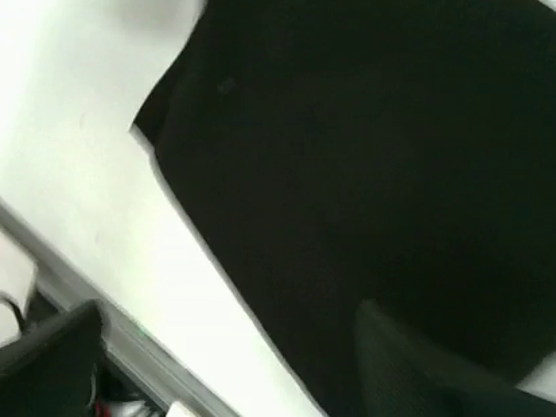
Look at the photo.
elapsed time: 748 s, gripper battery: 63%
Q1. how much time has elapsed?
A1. 748 seconds have elapsed.

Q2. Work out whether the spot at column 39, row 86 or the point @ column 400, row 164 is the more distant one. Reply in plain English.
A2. Between the spot at column 39, row 86 and the point @ column 400, row 164, the object deeper in the scene is the spot at column 39, row 86.

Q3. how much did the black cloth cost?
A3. can't tell from a photo

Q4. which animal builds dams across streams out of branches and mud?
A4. beavers build dams out of branches and mud.

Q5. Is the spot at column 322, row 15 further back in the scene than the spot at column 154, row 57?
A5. no

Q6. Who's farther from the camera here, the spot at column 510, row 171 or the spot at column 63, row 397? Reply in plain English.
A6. Depth comparison of the spot at column 510, row 171 and the spot at column 63, row 397: the farther is the spot at column 510, row 171.

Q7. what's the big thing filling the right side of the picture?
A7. it looks like a piece of black fabric lying flat.

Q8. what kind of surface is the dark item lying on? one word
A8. table

